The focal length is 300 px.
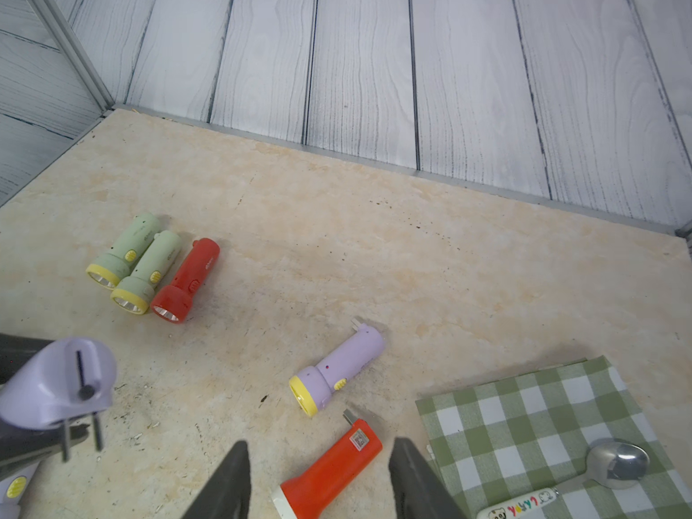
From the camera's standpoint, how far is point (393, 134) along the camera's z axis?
0.539 metres

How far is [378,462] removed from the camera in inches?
12.35

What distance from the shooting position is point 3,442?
116mm

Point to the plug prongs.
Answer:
(98, 430)

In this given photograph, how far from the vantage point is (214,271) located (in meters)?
0.433

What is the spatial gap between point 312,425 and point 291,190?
0.352m

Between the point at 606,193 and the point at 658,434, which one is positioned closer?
the point at 658,434

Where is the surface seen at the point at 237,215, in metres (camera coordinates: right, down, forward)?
(-0.183, -0.068, 0.493)

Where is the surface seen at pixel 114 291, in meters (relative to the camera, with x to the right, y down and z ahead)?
(-0.301, 0.039, 0.366)

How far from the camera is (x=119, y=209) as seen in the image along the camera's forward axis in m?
0.494

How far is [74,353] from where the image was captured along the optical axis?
5.18 inches

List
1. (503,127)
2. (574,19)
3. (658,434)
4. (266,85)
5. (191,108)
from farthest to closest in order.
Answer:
(191,108) → (266,85) → (503,127) → (574,19) → (658,434)

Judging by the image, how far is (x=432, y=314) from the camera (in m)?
0.405

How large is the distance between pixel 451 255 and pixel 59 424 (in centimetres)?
44.4

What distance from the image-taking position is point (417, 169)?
1.838 feet

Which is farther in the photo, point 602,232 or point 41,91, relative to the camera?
point 41,91

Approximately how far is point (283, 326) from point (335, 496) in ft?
0.612

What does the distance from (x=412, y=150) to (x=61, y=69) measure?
706 mm
